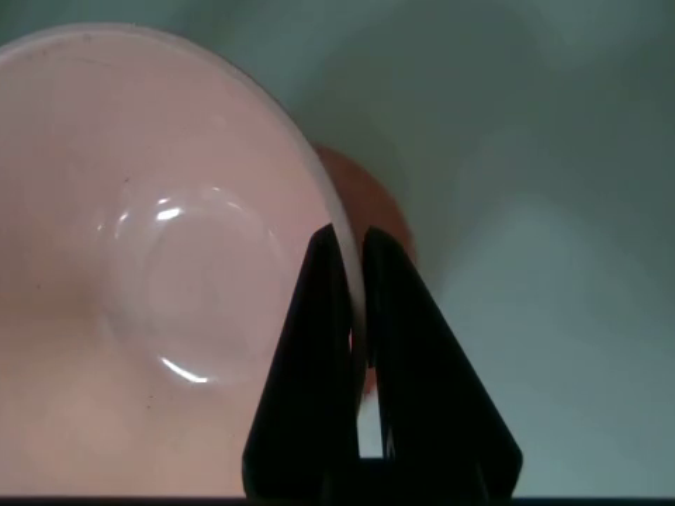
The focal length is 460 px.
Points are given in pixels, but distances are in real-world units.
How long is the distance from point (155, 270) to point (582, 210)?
0.175 meters

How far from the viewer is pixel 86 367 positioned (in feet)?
0.552

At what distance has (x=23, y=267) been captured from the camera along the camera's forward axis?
15.9 cm

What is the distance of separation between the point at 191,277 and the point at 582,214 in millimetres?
160

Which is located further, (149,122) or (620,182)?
(620,182)

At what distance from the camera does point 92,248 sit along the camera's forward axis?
16.9cm

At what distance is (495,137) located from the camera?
21.3cm

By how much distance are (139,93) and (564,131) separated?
179 millimetres

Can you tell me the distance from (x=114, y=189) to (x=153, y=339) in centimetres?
5.9

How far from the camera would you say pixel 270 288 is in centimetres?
16.0

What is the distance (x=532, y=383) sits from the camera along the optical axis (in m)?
0.164

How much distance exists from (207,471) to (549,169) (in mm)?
185

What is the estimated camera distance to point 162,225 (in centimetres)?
16.9

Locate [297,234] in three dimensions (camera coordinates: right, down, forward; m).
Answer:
(-0.013, -0.006, 0.148)

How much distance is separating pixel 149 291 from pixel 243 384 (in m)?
0.051

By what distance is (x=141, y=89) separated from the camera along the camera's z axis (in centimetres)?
12.9

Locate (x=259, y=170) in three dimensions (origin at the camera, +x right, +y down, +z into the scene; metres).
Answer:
(-0.025, -0.026, 0.143)

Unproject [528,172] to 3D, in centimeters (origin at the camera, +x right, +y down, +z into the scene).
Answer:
(8.5, -3.6, 20.4)

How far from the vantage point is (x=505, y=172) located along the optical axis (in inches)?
8.10
